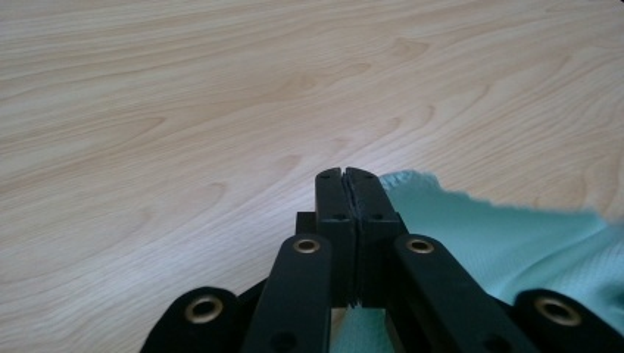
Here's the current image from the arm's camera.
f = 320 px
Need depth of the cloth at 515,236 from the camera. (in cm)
20 centimeters

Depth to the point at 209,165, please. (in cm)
20 centimeters

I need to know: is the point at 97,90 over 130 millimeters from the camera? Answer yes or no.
yes

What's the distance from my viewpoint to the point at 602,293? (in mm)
173 millimeters

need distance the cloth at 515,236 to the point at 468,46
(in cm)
19 centimeters

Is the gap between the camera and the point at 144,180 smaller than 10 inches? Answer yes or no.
yes

